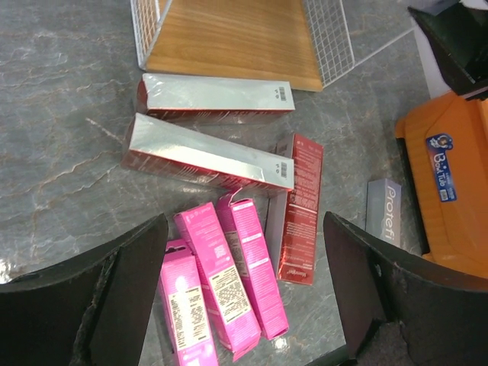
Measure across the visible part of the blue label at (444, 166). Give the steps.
Real span ≈ 11.9 cm
Edge pixels: (438, 134), (451, 200)
Span in the image = √((451 − 438)² + (200 − 134)²) = 67 px
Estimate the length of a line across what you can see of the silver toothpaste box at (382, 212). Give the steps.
Real span ≈ 5.3 cm
Edge pixels: (367, 212), (400, 213)
Span in the image = √((400 − 367)² + (213 − 212)²) = 33 px
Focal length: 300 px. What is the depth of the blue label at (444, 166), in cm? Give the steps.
Distance = focal length × real span / span in the image = 300 × 11.9 / 67 = 53.3 cm
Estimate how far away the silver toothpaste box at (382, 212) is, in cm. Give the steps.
Distance = focal length × real span / span in the image = 300 × 5.3 / 33 = 48.2 cm
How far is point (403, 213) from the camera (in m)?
0.57
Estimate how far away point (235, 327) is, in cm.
32.0
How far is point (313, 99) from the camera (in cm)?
50.3
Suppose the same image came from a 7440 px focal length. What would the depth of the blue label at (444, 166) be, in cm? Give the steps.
Distance = focal length × real span / span in the image = 7440 × 11.9 / 67 = 1321.4 cm
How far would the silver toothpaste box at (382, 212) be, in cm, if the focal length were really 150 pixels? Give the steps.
Distance = focal length × real span / span in the image = 150 × 5.3 / 33 = 24.1 cm
